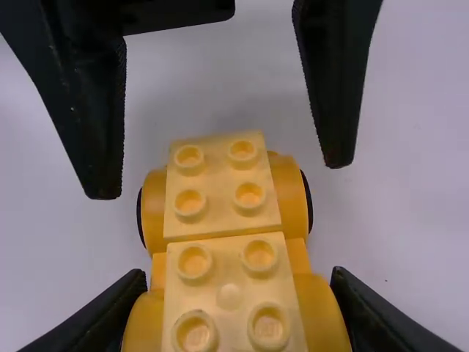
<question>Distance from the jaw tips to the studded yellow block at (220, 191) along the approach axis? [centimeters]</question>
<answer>0.6</answer>
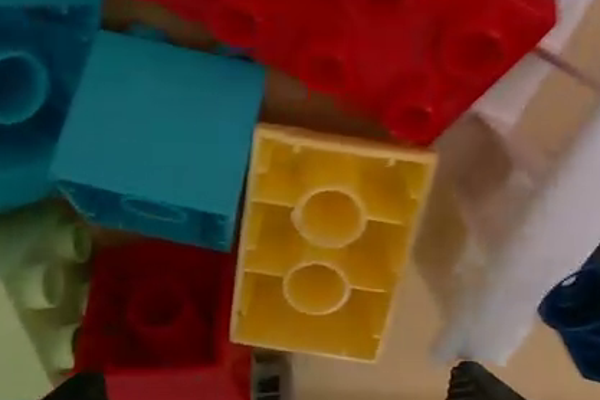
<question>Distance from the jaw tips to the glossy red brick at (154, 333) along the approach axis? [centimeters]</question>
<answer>2.1</answer>
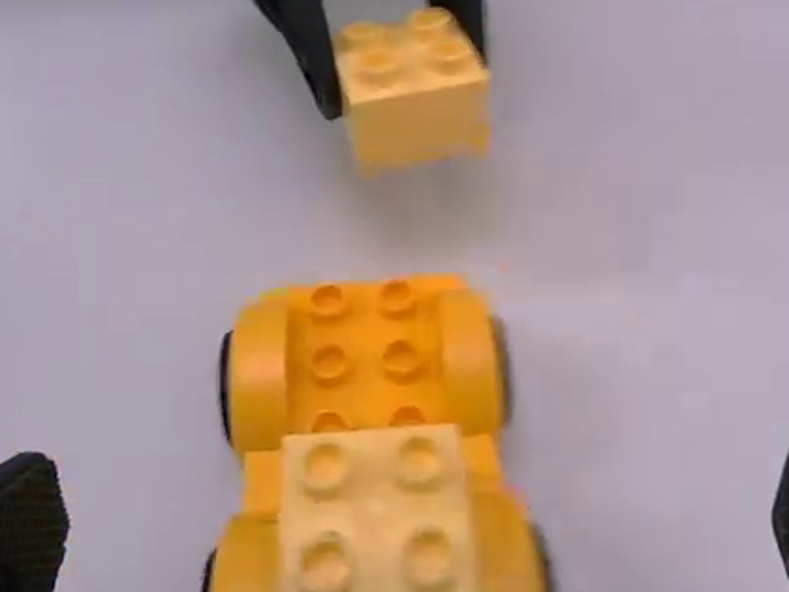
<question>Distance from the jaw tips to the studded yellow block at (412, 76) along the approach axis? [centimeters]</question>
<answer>9.0</answer>
